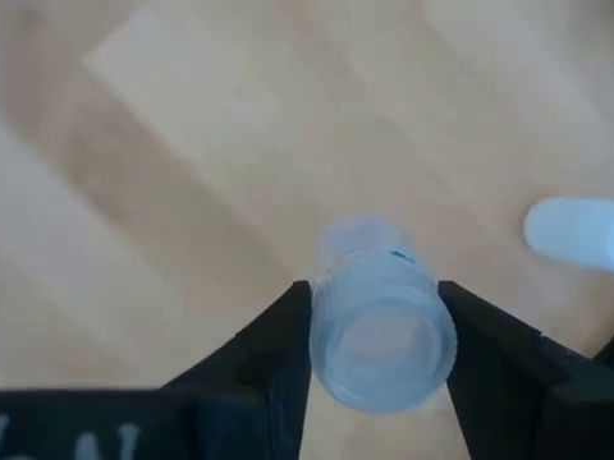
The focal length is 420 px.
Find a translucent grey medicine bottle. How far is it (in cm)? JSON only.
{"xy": [381, 335], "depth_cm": 8.7}
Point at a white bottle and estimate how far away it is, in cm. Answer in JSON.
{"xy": [596, 237], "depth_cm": 18.9}
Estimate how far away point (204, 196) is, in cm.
20.9
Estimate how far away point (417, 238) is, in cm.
23.0
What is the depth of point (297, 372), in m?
0.08
